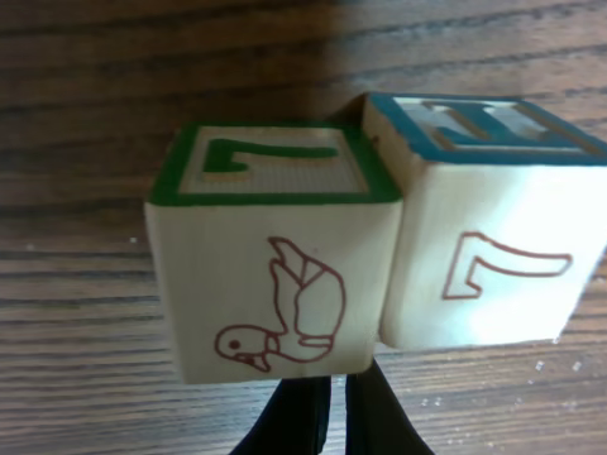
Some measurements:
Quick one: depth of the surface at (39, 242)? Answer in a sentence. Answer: The camera is separated from the surface at (39, 242) by 8.0 centimeters.
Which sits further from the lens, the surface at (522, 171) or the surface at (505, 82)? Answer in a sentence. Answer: When the surface at (505, 82) and the surface at (522, 171) are compared by camera distance, the farther is the surface at (505, 82).
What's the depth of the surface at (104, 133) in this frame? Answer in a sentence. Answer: Relative to the camera, the surface at (104, 133) sits at a depth of 7.0 centimeters.
